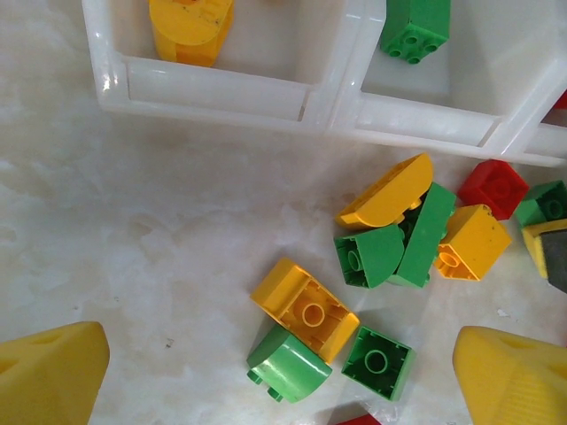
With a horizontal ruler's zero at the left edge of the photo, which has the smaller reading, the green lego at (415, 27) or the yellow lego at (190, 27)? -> The yellow lego.
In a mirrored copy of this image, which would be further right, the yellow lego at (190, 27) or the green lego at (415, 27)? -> The yellow lego.
